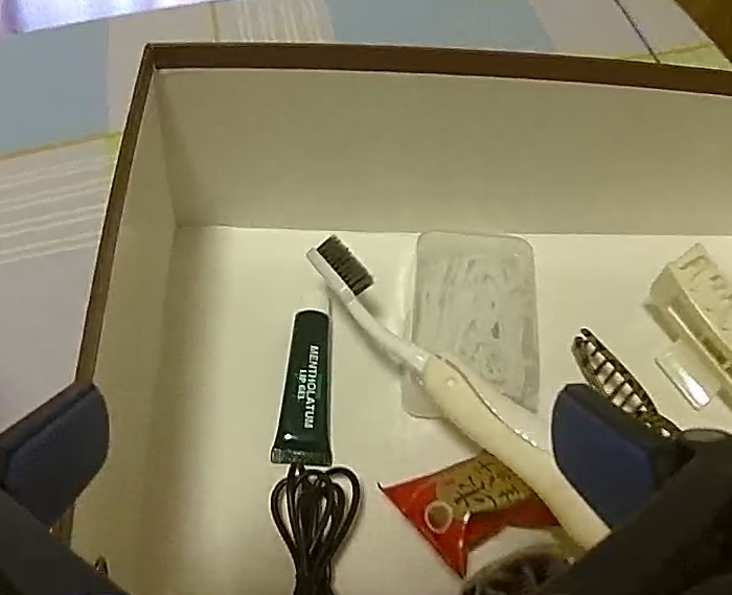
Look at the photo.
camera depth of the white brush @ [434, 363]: 31 cm
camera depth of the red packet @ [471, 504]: 29 cm
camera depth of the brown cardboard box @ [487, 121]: 33 cm
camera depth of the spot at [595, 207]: 39 cm
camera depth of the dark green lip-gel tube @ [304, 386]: 34 cm
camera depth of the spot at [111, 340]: 24 cm
